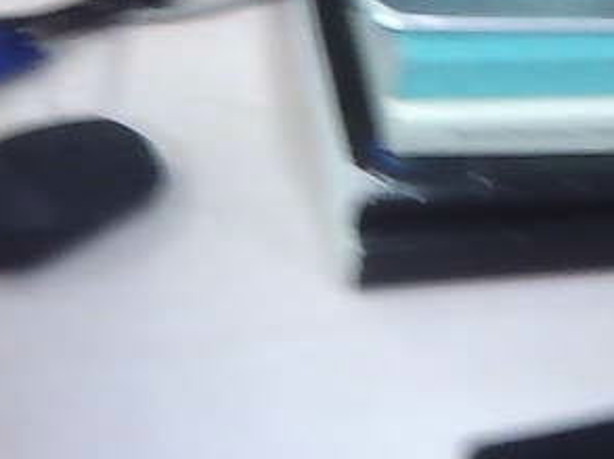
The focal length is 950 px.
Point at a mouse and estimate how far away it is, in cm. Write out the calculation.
Position in the image: (42, 187)
Opposite edges: (11, 134), (70, 252)
Size in pixels = √((70 - 11)² + (252 - 134)²) = 132 px
Actual size ≈ 5.8 cm
Distance = focal length × actual size / size in pixels = 950 × 5.8 / 132 = 41.7 cm
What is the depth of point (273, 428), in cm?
36.8
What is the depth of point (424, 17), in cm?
39.9
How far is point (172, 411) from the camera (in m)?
0.366
